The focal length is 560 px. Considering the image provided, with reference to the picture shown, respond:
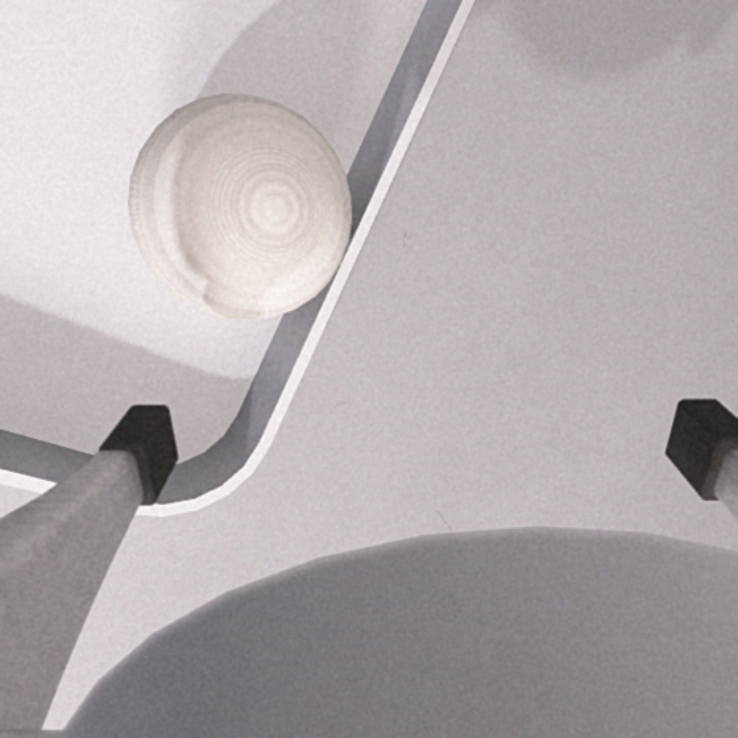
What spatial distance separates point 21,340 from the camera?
0.517 ft

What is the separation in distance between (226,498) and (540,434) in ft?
0.47

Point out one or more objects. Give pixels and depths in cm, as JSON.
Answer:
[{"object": "tray", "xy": [82, 244], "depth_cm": 15.9}, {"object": "ball", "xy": [240, 206], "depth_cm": 12.2}]

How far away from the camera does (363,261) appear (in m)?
0.20

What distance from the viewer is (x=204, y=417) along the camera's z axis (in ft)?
0.61

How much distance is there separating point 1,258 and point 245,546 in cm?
12.1

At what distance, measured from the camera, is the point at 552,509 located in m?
0.27

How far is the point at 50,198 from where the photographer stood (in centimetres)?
15.4

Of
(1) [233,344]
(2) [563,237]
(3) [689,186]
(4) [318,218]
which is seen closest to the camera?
(4) [318,218]

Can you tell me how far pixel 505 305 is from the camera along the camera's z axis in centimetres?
23.3

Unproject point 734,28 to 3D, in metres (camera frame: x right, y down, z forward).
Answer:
(0.167, -0.155, 0.257)

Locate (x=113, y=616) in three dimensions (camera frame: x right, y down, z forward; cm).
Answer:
(-8.5, 8.3, 18.9)

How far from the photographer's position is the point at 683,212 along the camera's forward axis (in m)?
0.27

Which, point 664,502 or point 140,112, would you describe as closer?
point 140,112

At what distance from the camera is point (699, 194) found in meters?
0.27

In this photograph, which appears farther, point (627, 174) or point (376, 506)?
point (627, 174)

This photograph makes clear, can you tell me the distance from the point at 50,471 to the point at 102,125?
95 millimetres

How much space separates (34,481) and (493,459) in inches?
6.91
